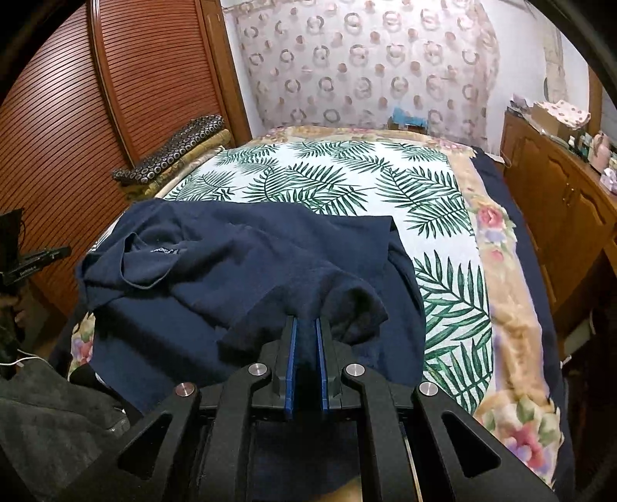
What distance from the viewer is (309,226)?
0.782 ft

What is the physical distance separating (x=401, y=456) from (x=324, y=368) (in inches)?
1.69

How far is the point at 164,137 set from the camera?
88.9 centimetres

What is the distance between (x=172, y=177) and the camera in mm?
451

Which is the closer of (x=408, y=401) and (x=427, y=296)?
(x=408, y=401)

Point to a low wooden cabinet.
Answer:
(559, 200)

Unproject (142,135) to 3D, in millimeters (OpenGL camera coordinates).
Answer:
(-732, 575, -767)

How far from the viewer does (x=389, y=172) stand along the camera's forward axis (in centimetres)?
33.4

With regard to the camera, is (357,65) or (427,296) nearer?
(427,296)

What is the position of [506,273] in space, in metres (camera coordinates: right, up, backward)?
(0.548, -0.023, -0.499)

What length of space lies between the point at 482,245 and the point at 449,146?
33.57 inches

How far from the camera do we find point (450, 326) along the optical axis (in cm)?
16.6

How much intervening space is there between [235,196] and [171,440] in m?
0.36

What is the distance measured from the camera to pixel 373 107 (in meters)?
1.68

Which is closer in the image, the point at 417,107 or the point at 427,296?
the point at 427,296

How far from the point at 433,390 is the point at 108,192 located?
1.13 m

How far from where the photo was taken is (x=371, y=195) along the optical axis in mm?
297

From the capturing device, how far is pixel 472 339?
0.507ft
